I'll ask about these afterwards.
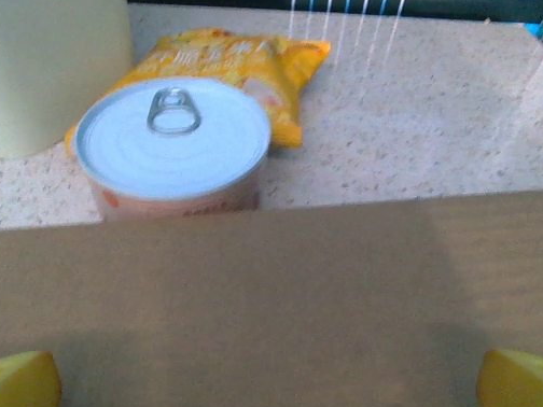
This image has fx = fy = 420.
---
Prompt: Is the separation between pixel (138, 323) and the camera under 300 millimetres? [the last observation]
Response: Yes.

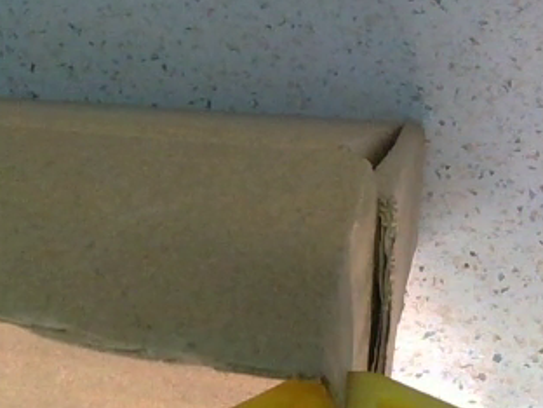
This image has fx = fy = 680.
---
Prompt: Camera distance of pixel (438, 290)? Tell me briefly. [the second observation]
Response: Approximately 272 millimetres.

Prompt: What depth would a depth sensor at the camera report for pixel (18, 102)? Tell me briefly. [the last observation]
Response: Somewhere near 296 millimetres.

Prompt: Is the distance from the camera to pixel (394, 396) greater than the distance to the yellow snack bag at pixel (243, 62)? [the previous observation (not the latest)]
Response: No.

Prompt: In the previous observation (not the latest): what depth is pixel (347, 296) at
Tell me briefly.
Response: It's roughly 120 millimetres from the lens.

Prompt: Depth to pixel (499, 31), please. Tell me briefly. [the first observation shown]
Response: Estimated at 411 millimetres.

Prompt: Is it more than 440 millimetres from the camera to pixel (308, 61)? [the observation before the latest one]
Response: No.

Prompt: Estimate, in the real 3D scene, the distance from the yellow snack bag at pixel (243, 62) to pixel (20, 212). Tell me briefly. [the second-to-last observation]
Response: They're about 146 millimetres apart.

